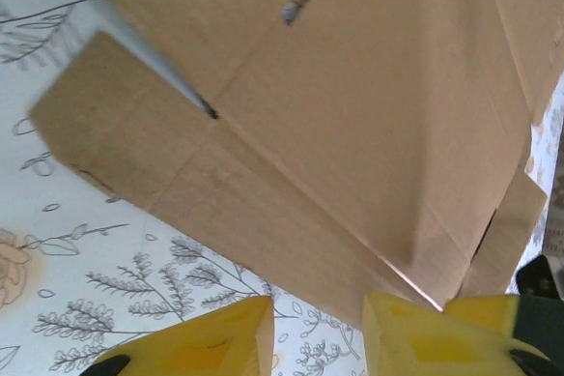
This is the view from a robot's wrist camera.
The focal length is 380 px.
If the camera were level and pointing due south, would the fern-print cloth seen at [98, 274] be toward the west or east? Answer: east
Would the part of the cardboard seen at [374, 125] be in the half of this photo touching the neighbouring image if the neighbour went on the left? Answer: no
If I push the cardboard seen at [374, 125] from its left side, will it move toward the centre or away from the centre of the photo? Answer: away from the centre
